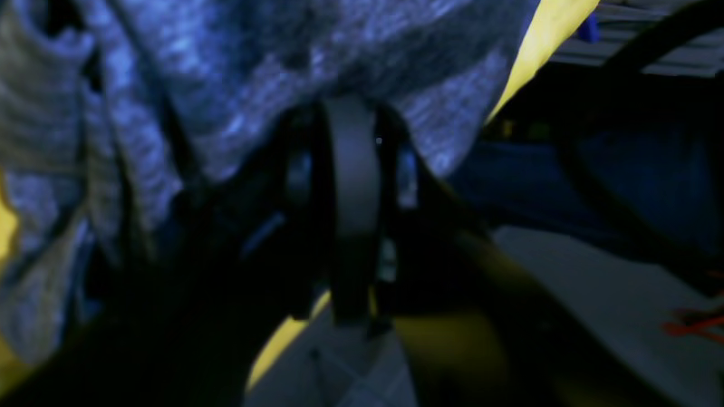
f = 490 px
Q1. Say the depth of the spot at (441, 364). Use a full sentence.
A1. From the viewpoint of this photo, the spot at (441, 364) is 8.0 cm away.

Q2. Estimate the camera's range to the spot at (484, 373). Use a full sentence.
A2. The spot at (484, 373) lies at roughly 6.8 cm from the camera.

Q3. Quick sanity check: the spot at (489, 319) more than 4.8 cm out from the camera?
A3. Yes

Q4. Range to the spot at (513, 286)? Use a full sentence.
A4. The estimated depth of the spot at (513, 286) from the camera is 7.2 cm.

